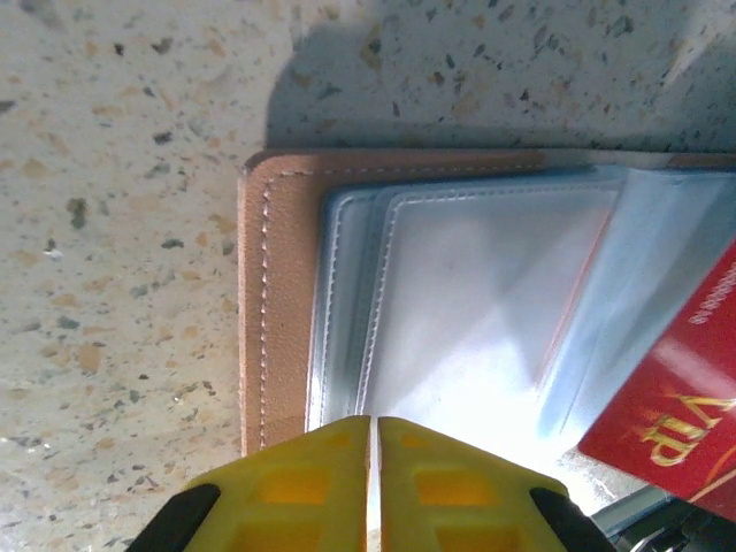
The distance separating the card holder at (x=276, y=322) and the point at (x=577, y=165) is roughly 7 cm.
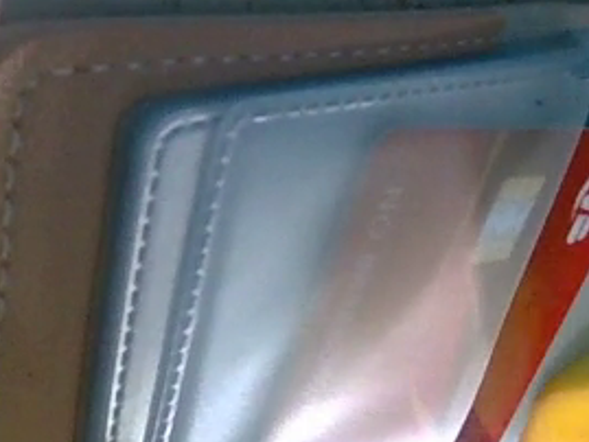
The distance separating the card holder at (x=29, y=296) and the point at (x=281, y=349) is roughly 3 cm.
